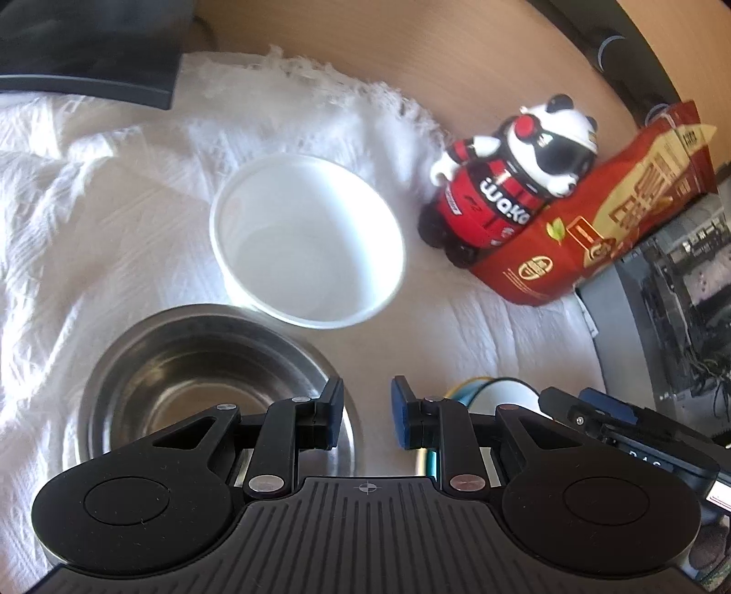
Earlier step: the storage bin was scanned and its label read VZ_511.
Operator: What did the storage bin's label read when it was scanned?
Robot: VZ_511
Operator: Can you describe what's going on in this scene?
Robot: A black two-fingered gripper is held over a surface covered with a white cloth. On the cloth are a metal bowl, a white bowl, and some more bowls partly hidden by the gripper. A panda figure in red and black stands beside a red and gold packet, with some dark equipment at the right edge.
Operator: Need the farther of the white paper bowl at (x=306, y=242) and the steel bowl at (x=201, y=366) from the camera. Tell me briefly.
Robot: The white paper bowl is the farther one.
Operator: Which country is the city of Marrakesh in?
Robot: Marrakesh is in Morocco.
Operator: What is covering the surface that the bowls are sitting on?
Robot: A wrinkled white cloth
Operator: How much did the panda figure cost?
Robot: I can't tell its price from the photo.
